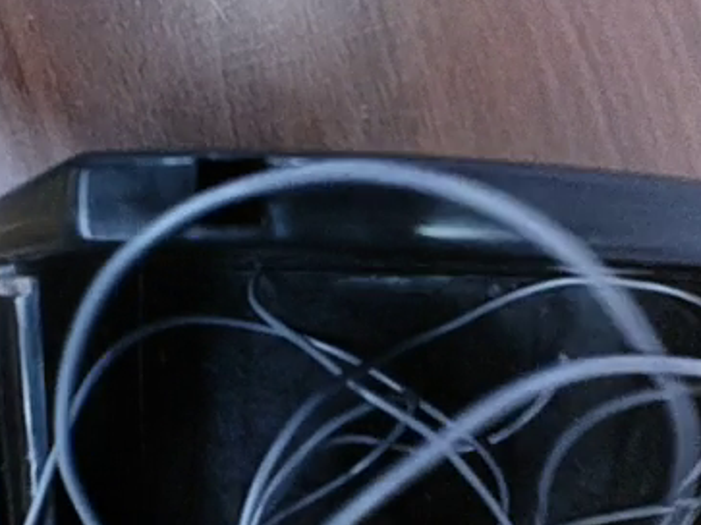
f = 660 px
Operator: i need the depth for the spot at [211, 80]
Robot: approximately 140 millimetres
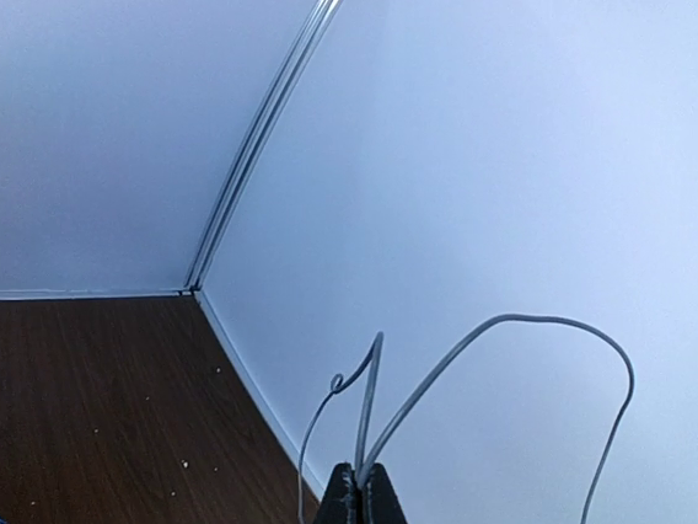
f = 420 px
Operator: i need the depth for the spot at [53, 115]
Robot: approximately 486 millimetres
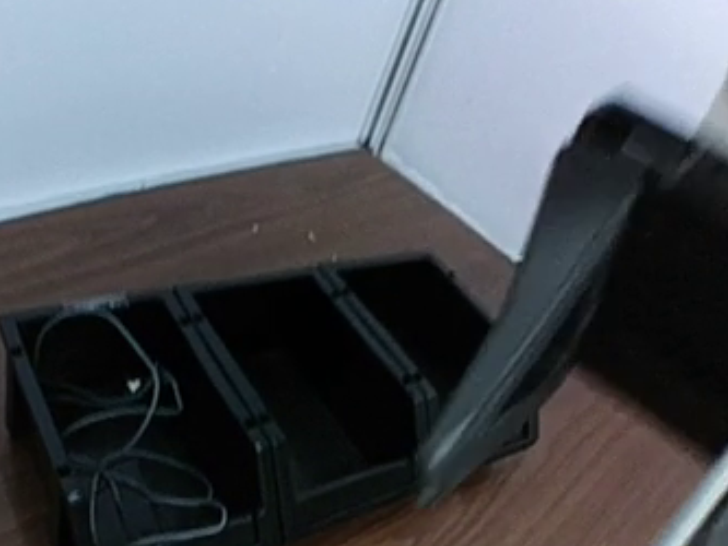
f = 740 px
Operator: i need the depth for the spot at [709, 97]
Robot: approximately 702 millimetres
